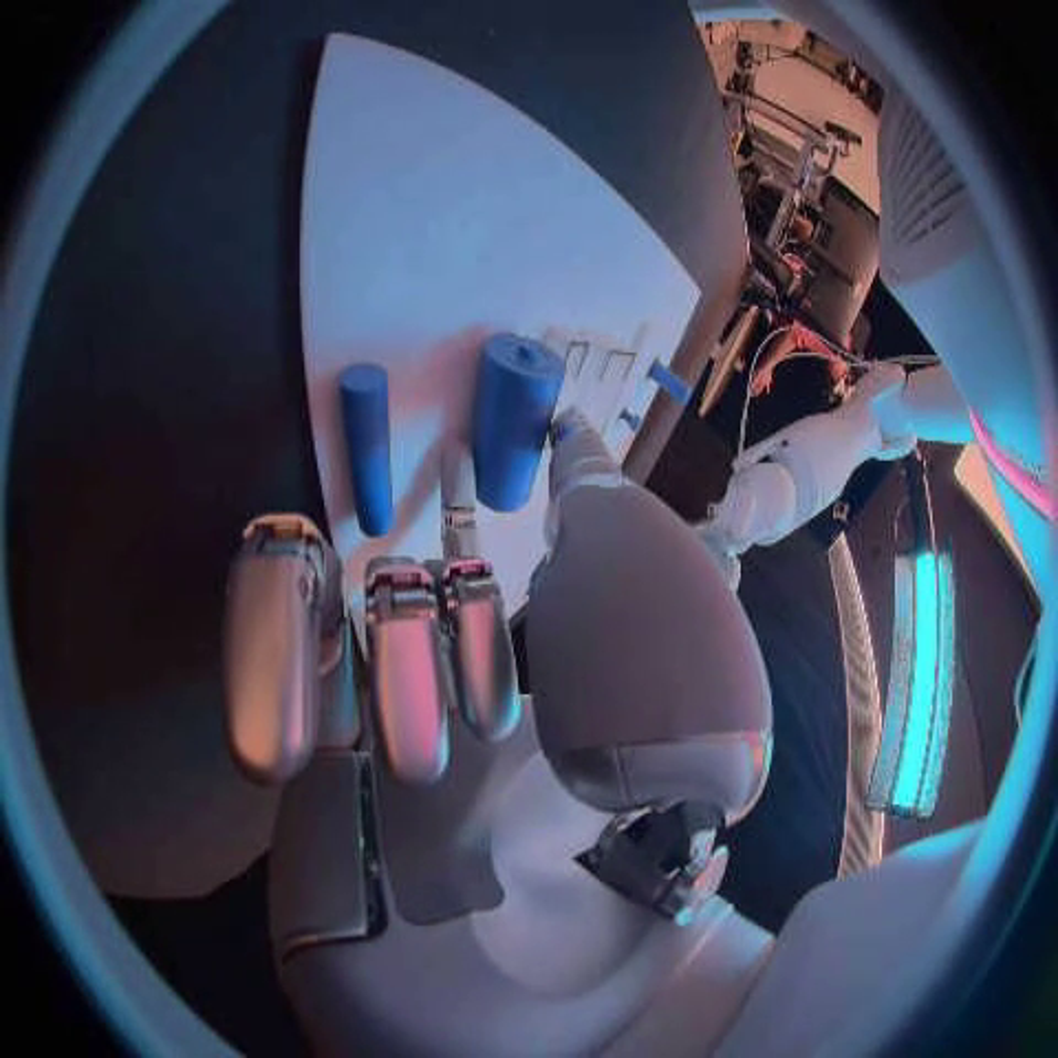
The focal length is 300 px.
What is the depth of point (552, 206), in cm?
9.1
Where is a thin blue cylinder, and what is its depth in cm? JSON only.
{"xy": [369, 450], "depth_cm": 8.0}
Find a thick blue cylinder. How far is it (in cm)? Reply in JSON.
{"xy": [514, 419], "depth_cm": 11.3}
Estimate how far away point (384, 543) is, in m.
0.13
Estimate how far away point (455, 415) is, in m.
0.12
